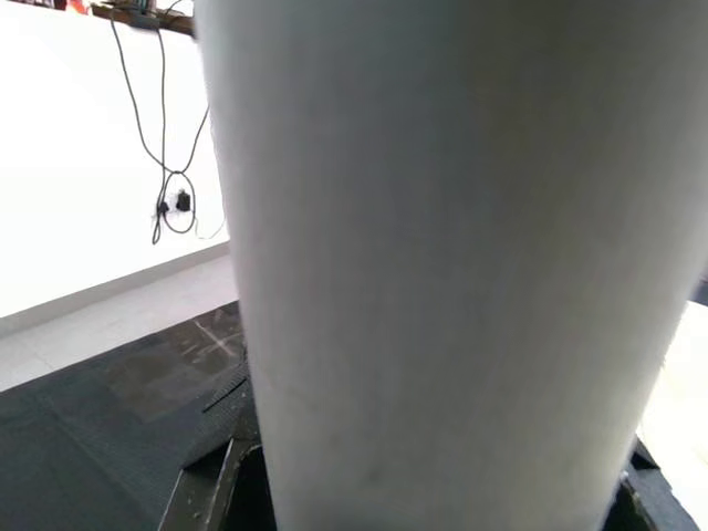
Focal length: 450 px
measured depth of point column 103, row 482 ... 21.5 centimeters
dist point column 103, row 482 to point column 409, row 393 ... 22.6 centimeters
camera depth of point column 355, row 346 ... 5.1 centimeters
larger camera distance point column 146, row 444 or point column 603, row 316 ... Point column 146, row 444
